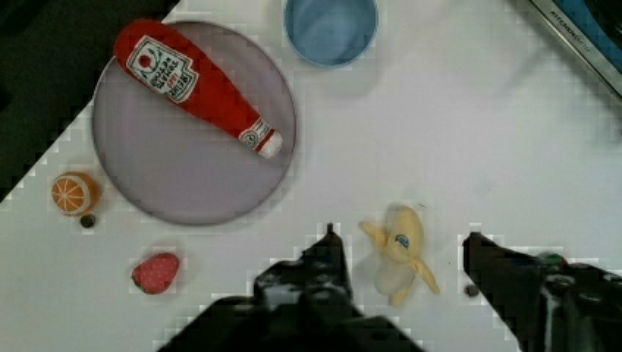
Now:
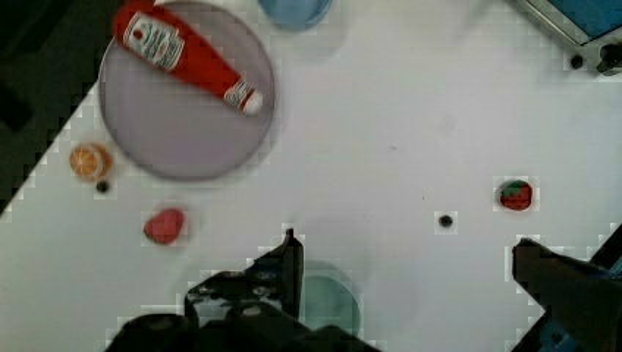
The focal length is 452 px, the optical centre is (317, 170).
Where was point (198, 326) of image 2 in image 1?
on the gripper
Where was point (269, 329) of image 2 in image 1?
on the gripper
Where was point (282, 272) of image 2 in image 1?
on the gripper
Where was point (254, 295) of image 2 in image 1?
on the gripper
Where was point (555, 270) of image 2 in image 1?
on the gripper
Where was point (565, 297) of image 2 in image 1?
on the gripper
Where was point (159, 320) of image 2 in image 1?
on the gripper
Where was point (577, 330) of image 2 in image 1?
on the gripper
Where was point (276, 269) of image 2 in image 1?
on the gripper
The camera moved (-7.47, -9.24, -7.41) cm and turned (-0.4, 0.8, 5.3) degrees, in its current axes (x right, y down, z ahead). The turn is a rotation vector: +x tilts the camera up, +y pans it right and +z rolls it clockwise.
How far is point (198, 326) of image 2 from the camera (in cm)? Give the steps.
Match in image 1: it moves with the camera, so can't triangulate
Depth ≈ 10.0 cm
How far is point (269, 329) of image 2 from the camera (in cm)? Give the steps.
Match in image 1: it moves with the camera, so can't triangulate
Depth ≈ 9.6 cm
